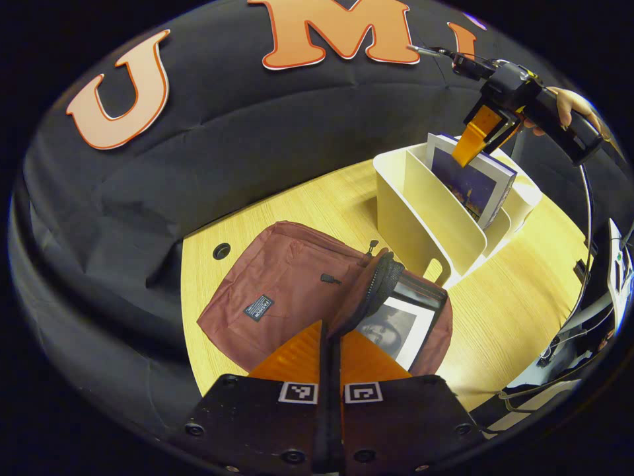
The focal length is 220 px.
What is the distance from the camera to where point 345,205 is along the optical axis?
0.473 m

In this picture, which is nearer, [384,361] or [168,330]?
[384,361]

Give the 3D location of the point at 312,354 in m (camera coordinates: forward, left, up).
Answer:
(0.098, 0.003, -0.071)

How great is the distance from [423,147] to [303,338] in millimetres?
345

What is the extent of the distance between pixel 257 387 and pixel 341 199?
1.517 ft

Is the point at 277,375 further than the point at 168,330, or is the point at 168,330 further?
the point at 168,330

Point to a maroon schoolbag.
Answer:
[277,284]

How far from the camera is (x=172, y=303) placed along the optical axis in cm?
47.2

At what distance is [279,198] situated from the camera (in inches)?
20.93

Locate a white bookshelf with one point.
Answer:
[423, 211]

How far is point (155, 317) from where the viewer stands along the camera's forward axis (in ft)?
1.405

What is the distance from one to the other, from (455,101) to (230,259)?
0.833 meters

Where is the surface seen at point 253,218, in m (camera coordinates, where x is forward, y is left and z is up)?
(0.509, 0.158, 0.055)

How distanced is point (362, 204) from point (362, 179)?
0.096m

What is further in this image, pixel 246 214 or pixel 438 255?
pixel 246 214

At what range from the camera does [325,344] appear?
0.359 feet

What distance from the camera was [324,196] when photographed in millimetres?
501

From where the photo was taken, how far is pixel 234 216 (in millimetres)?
532

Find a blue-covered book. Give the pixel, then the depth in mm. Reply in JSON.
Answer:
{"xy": [475, 184], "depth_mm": 216}

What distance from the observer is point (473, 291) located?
285mm
